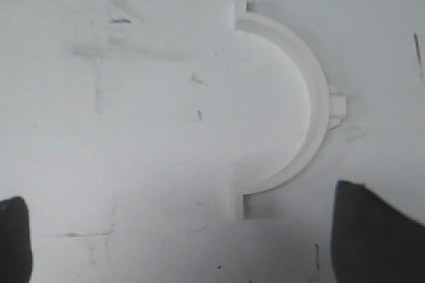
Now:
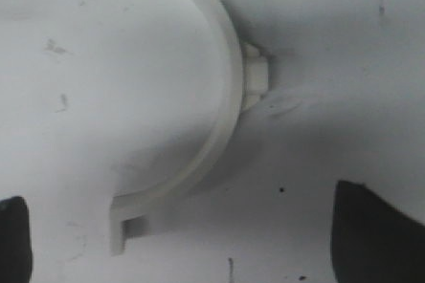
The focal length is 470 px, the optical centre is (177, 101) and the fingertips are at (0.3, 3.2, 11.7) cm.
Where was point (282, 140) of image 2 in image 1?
[355, 157]
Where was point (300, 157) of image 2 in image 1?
[368, 171]
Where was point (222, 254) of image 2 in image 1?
[310, 240]
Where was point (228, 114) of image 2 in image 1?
[317, 132]
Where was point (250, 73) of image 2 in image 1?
[334, 103]
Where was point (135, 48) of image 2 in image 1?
[249, 85]
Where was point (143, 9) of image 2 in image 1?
[256, 60]
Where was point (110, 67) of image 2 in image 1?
[232, 95]
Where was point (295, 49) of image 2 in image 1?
[362, 94]
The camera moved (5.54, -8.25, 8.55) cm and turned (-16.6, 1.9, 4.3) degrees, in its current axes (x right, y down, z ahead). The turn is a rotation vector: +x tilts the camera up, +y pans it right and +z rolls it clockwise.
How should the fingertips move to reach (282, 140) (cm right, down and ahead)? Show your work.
In image 1: (355, 157)
Lens distortion: small
Corrected for the turn = (355, 157) rotated by (16.6, -1.9, -4.3) degrees = (338, 7)
Parallax in y = 7 - 140 = -133 px
Pixels from centre = 7 - 101 = -94 px
Depth = (focal length × move down - pixels from centre × move ahead) / parallax = (470 × (-8.25) - (-94) × 8.55) / (-133) = (-3877.5 - (-803.7)) / (-133) = -3073.8 / (-133) = 23.1 cm
Right of the camera = (x - centre x) × depth / focal length = (282 - 177) × 23.1 / 470 = 5.2 cm
Down from the camera = (y - centre y) × depth / focal length = (140 - 101) × 23.1 / 470 = 1.9 cm
From the fingertips = (right, down, depth) - fingertips = (5.2, 1.9, 23.1) - (0.3, 3.2, 11.7) = (4.9, -1.3, 11.4) cm
If I closed now, would that point be between the fingertips? no
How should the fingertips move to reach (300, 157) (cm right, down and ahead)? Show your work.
In image 1: (368, 171)
Lens distortion: small
Corrected for the turn = (368, 171) rotated by (16.6, -1.9, -4.3) degrees = (350, 20)
Parallax in y = 20 - 157 = -137 px
Pixels from centre = 20 - 101 = -81 px
Depth = (focal length × move down - pixels from centre × move ahead) / parallax = (470 × (-8.25) - (-81) × 8.55) / (-137) = (-3877.5 - (-692.55)) / (-137) = -3184.95 / (-137) = 23.2 cm
Right of the camera = (x - centre x) × depth / focal length = (300 - 177) × 23.2 / 470 = 6.1 cm
Down from the camera = (y - centre y) × depth / focal length = (157 - 101) × 23.2 / 470 = 2.8 cm
From the fingertips = (right, down, depth) - fingertips = (6.1, 2.8, 23.2) - (0.3, 3.2, 11.7) = (5.8, -0.4, 11.5) cm
If I closed now, would that point be between the fingertips? no
